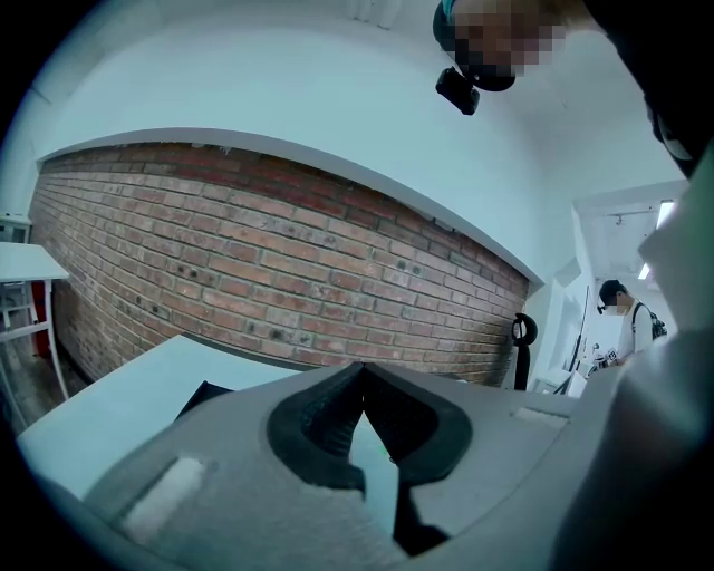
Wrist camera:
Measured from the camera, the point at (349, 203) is 557 mm away.
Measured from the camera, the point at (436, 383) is 77 mm away.
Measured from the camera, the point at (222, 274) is 454 mm away.
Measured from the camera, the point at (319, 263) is 540 mm away.
